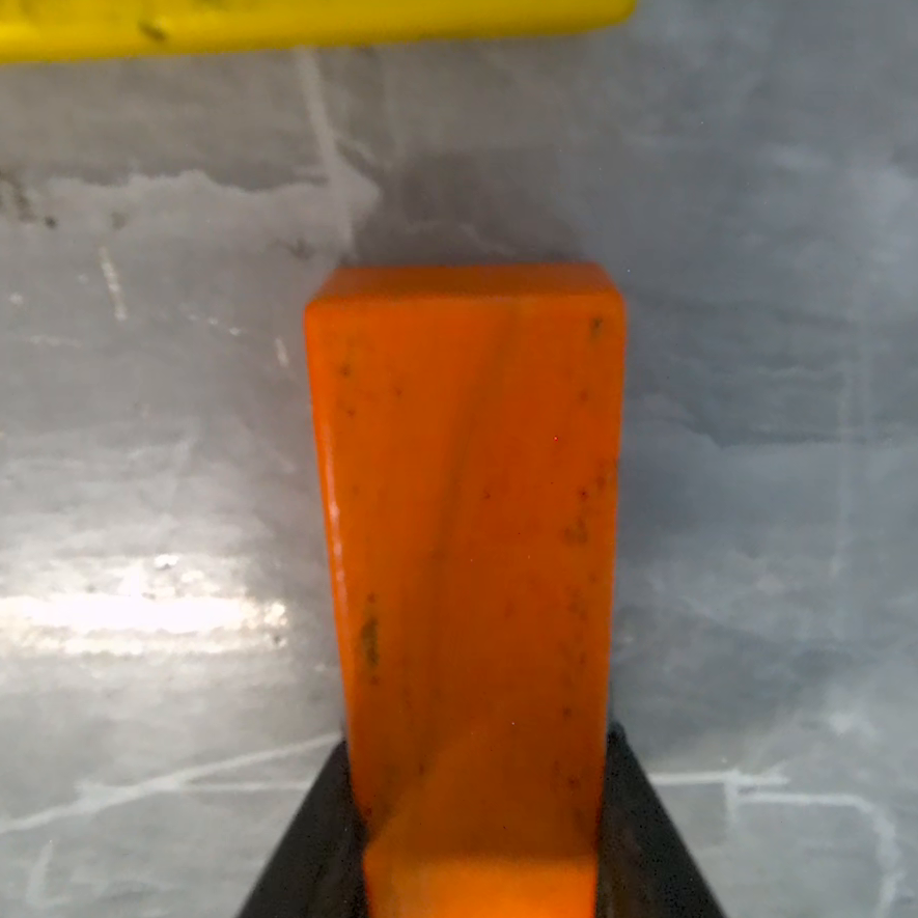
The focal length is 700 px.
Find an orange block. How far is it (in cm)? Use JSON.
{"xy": [466, 364], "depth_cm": 6.6}
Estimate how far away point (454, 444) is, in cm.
6.8
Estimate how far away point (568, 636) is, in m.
0.075
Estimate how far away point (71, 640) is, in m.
0.087
